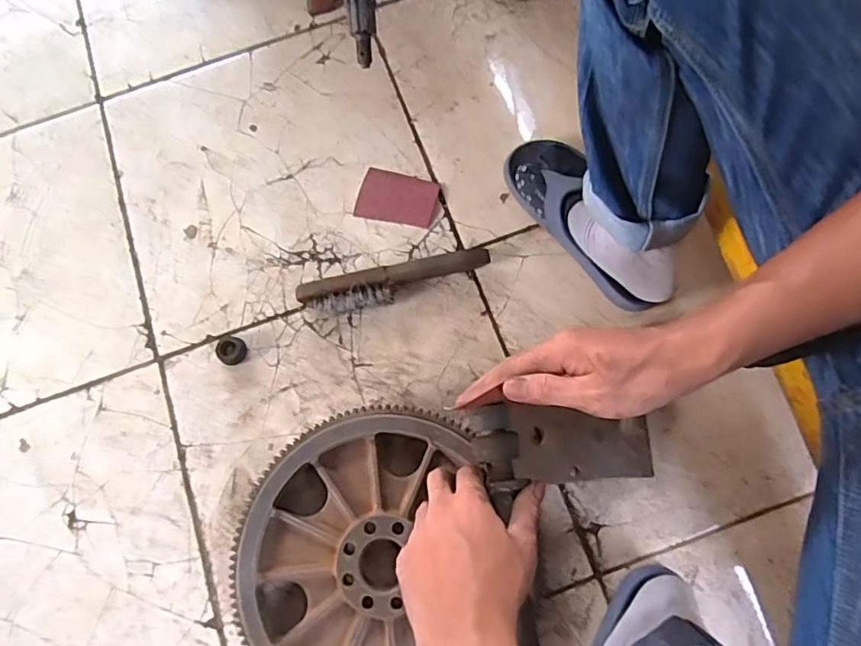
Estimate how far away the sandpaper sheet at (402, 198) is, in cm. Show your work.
Edges: (359, 191), (438, 207)
Physical size parallel to the image plane ≈ 10.7 cm
Size in the image = √((438 − 359)² + (207 − 191)²) = 81 px
Focal length ≈ 550 px
Distance = focal length × physical size / size in the image = 550 × 10.7 / 81 = 72.7 cm
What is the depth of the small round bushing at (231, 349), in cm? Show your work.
Edges: (214, 351), (248, 351)
Physical size parallel to the image plane ≈ 4.1 cm
Size in the image = 248 − 214 = 34 px
Distance = focal length × physical size / size in the image = 550 × 4.1 / 34 = 66.3 cm
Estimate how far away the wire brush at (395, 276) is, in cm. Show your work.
Edges: (297, 301), (490, 259)
Physical size parallel to the image plane ≈ 24.5 cm
Size in the image = √((490 − 297)² + (301 − 259)²) = 198 px
Distance = focal length × physical size / size in the image = 550 × 24.5 / 198 = 68.1 cm
